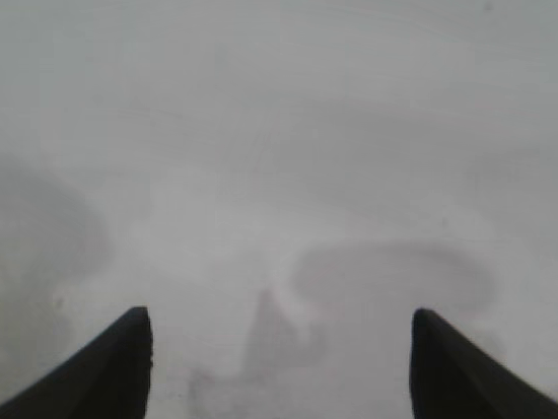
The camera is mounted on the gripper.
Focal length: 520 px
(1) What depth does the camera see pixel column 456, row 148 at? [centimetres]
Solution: 24.1 cm
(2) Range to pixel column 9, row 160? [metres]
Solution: 0.290 m
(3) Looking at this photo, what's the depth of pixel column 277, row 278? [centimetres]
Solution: 24.2 cm
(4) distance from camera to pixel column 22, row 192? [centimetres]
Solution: 28.3 cm
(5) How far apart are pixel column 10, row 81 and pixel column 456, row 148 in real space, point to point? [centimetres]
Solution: 24.9 cm
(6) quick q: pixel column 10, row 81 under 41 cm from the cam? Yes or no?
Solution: yes
